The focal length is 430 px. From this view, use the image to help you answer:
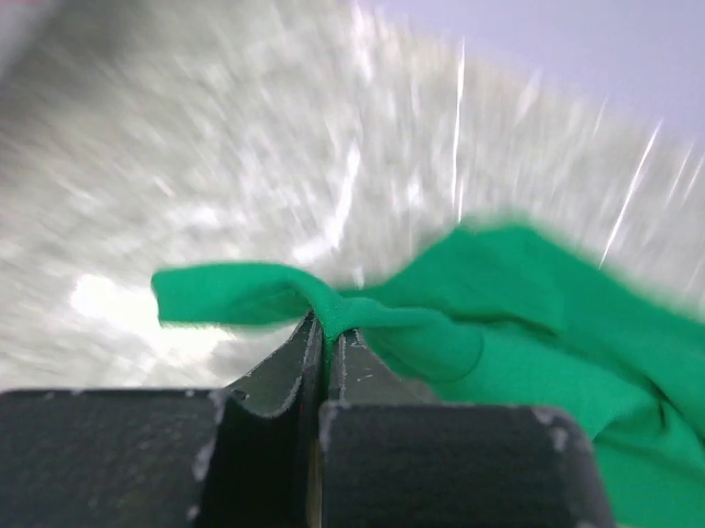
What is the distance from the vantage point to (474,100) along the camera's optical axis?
0.445 metres

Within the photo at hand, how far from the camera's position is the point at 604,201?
0.441 metres

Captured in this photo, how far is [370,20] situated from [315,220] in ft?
0.781

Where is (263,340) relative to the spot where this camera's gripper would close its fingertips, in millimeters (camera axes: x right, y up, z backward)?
(-61, -39, -184)

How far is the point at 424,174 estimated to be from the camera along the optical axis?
1.335 feet

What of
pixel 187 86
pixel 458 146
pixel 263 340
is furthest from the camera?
pixel 458 146

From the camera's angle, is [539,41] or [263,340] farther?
[539,41]

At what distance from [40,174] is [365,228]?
0.264 metres

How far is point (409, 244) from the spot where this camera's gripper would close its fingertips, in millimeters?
243

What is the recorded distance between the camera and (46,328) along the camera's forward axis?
0.306 meters

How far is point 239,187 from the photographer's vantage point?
366 mm

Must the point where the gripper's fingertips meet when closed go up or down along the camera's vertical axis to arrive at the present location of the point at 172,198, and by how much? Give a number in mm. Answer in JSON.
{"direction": "up", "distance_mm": 74}

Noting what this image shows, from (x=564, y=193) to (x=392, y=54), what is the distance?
0.740 ft

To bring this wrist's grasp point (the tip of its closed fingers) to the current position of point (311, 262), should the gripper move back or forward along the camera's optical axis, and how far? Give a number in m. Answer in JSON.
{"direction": "forward", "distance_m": 0.210}

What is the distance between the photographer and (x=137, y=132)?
36.2cm

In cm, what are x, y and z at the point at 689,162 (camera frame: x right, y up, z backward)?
(38.2, 11.8, -48.2)

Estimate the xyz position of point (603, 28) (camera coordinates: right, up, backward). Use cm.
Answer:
(23.9, 22.6, -40.3)

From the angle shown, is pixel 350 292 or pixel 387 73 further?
pixel 387 73

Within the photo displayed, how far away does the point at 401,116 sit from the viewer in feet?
1.382

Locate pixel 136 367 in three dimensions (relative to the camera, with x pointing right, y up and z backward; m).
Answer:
(-0.156, -0.073, -0.310)

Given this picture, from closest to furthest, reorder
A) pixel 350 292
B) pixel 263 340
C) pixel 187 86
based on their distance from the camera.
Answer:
pixel 263 340 < pixel 350 292 < pixel 187 86

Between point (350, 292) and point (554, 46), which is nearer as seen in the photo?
point (350, 292)

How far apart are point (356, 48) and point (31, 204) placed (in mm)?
323

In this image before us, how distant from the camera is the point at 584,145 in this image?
45.8 cm

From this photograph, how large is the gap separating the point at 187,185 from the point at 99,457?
14.04 inches

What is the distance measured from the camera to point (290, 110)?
398mm

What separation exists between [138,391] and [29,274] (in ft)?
1.164
